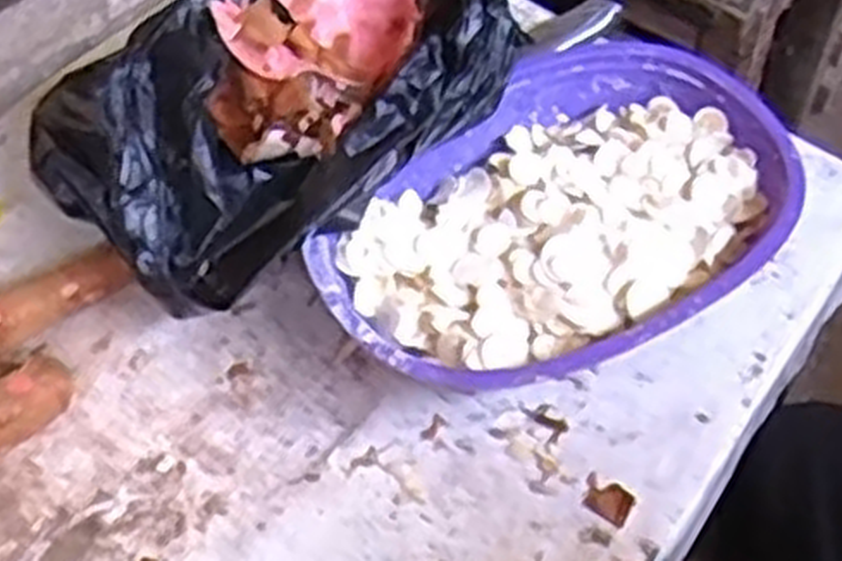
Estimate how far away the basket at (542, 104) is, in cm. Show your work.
Endpoints: (394, 369), (743, 82)
Actual size ≈ 28.2 cm
Apparent size = √((743 − 394)² + (369 − 82)²) = 452 px
Focal length ≈ 1120 px
Distance from the camera = focal length × actual size / apparent size = 1120 × 28.2 / 452 = 69.9 cm
